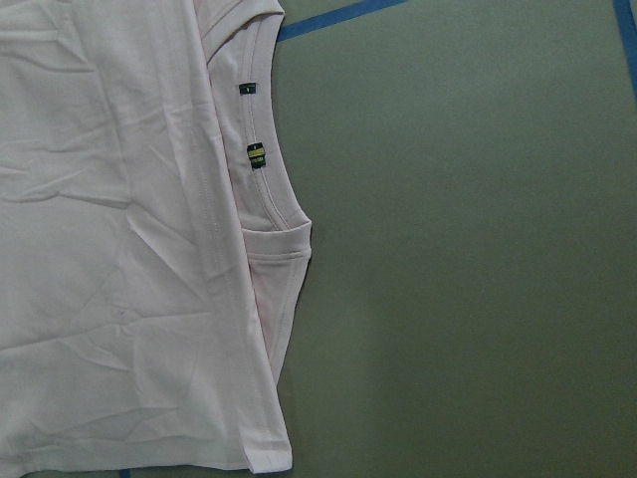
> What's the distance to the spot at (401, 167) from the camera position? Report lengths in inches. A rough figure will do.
12 inches
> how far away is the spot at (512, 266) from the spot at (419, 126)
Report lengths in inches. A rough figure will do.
4 inches
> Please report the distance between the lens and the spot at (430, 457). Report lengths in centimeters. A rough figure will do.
29 centimeters
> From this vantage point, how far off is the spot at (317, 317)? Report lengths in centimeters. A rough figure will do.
32 centimeters
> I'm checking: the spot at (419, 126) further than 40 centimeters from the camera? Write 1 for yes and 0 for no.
0
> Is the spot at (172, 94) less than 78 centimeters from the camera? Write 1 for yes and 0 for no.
1
